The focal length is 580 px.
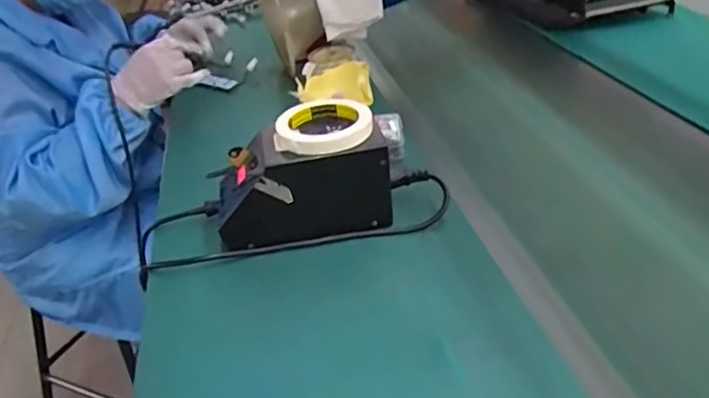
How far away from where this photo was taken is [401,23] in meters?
1.04

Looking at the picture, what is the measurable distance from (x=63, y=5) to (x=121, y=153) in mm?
315

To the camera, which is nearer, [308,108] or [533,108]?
[308,108]

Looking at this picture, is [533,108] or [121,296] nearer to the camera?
[533,108]

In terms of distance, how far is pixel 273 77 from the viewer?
1.11m

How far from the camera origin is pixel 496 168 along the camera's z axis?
77.1 cm

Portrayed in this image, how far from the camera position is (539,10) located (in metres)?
1.26

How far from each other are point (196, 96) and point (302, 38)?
0.23m

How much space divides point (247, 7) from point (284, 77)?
52.5 centimetres

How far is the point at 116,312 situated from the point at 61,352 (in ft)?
1.45

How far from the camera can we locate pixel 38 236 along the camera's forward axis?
94.9 centimetres

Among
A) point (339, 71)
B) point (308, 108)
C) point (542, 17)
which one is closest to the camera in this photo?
point (308, 108)

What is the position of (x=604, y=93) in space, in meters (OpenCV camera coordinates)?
(0.370, -0.157, 0.855)

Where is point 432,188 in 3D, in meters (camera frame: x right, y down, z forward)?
(0.088, -0.012, 0.653)

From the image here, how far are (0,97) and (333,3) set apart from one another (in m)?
0.54

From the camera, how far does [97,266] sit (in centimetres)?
98.9

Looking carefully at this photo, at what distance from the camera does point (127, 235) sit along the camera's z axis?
98.2 centimetres

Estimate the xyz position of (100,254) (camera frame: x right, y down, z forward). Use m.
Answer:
(-0.434, 0.096, 0.988)

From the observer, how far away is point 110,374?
1315 millimetres

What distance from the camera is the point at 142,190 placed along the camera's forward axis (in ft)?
3.46

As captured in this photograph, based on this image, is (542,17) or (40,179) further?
(542,17)

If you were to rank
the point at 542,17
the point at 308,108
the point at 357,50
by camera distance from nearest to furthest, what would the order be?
the point at 308,108 < the point at 357,50 < the point at 542,17

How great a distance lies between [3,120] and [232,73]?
0.42 meters
